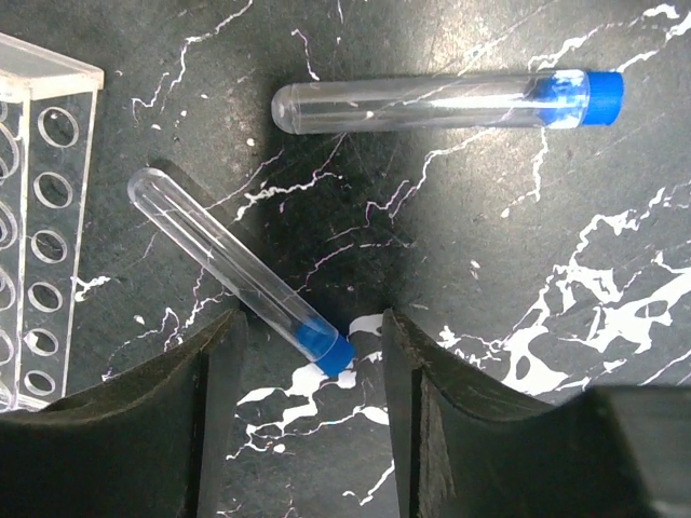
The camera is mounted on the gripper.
[INFO] range to pixel x=230, y=37: 119 mm.
[INFO] pixel x=659, y=312 distance from pixel x=472, y=192: 72 mm.
[INFO] pixel x=289, y=125 distance from pixel x=218, y=198: 33 mm.
